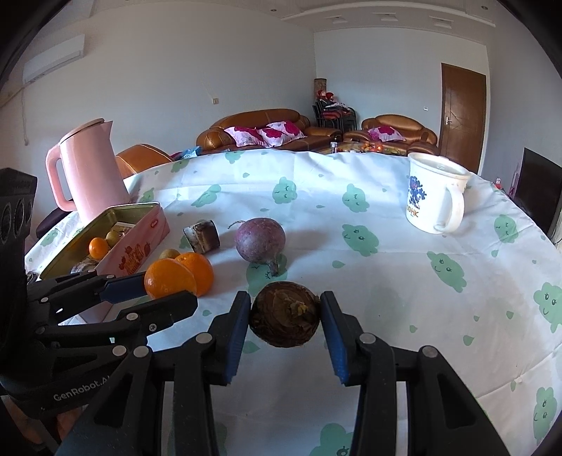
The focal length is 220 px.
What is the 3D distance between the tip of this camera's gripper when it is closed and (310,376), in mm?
61

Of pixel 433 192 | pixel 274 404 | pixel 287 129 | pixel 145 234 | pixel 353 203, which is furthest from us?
pixel 287 129

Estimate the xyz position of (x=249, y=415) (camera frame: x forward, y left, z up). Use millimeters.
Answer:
(106, 22, -114)

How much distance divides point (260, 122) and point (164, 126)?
1.339 m

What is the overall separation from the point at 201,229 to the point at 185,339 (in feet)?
0.409

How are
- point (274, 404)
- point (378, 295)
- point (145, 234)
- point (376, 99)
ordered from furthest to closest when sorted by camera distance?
point (376, 99), point (145, 234), point (378, 295), point (274, 404)

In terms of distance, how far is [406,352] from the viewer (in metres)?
0.068

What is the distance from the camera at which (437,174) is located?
8.20 inches

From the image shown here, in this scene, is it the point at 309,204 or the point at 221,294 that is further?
the point at 309,204

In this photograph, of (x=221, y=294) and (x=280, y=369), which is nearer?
(x=280, y=369)

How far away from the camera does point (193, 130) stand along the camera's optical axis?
234.5cm

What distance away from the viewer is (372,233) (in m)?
0.263

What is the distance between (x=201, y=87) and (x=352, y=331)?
3.125 metres

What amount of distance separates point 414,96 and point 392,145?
1.465 metres

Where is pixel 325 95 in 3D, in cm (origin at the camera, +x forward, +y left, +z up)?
(348.5, -82.8, 287.7)

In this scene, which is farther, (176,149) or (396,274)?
(176,149)

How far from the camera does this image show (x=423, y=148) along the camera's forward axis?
96.49 inches

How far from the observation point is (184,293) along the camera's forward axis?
12.6 centimetres

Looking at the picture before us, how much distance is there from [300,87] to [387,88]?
65.58 inches

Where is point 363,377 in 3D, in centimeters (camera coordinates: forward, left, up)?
(6.2, -2.8, -4.9)

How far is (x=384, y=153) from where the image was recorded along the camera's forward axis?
177.0 centimetres

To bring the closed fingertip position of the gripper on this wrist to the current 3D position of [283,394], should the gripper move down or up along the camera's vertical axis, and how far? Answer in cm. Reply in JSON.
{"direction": "down", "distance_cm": 6.7}

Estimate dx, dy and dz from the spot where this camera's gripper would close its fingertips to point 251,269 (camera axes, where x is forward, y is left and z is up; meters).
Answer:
(0.097, 0.035, 0.007)

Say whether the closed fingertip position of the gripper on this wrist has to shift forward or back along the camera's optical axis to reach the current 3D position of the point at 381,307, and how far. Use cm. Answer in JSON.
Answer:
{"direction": "forward", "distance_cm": 4.2}

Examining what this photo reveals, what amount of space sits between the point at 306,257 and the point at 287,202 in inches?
5.52

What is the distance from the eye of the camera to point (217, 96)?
7.805 ft

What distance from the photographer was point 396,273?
0.666 feet
